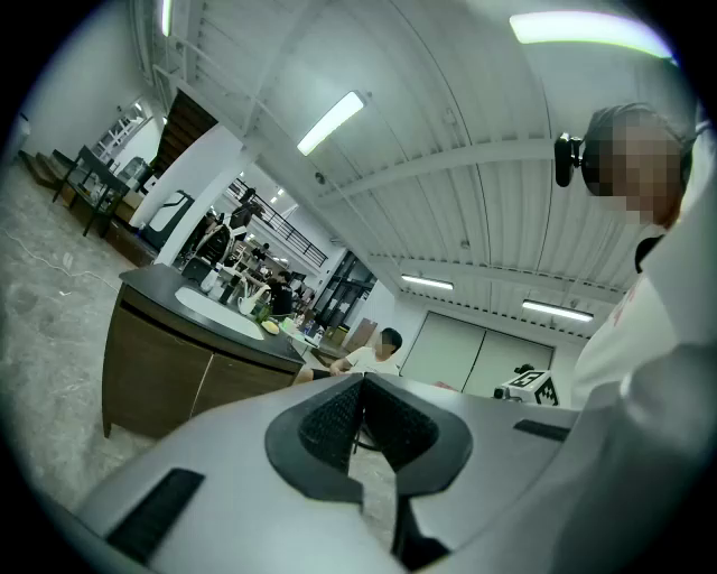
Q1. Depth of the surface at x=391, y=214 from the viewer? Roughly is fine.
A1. It's about 265 centimeters away.

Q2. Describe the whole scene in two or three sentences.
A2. A wide fisheye view shows a large indoor space with a ribbed white ceiling, long bright lights and a grey floor. A dark-topped wooden cabinet with a sink-like white basin and various items on it stands to the left, with a cluttered work area behind it. One person in a light top is close by on the right, and another in a white shirt is sitting farther back.

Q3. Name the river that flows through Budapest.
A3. The Danube

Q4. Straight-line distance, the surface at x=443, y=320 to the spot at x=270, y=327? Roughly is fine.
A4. About 464 centimeters, straight-line.

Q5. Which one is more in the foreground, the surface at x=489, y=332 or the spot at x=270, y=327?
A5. Pretty sure it's the spot at x=270, y=327.

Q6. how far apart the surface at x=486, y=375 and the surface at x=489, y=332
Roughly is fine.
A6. Somewhere around 104 centimeters.

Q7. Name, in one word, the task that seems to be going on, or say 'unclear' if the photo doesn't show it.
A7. Unclear

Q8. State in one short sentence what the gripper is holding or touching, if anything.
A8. The gripper doesn't appear to be holding or touching anything.

